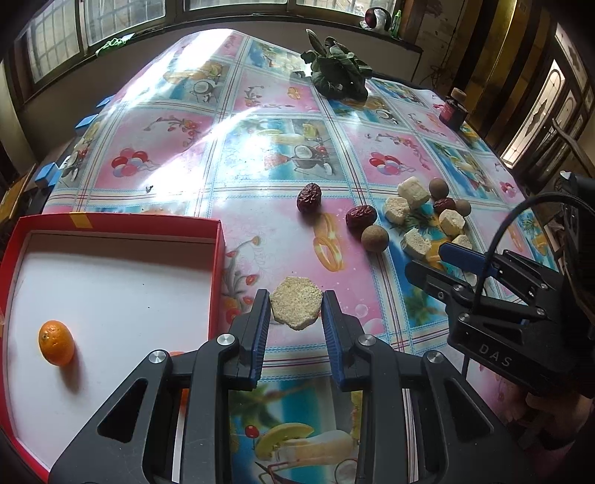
[INFO] the spot at pixel (288, 433) vs the counter seen at (283, 242) nearer: the spot at pixel (288, 433)
[INFO] viewer distance to the red tray seen at (123, 223): 14.0 cm
[INFO] the spot at pixel (382, 171) camera distance: 23.6 cm
[INFO] deeper of the spot at pixel (276, 228) and the spot at pixel (217, 139): the spot at pixel (217, 139)
[INFO] which farther the spot at pixel (350, 92) or the spot at pixel (317, 200): the spot at pixel (350, 92)
[INFO] d(the spot at pixel (288, 433), the red tray seen at (123, 223)): 18.7 cm
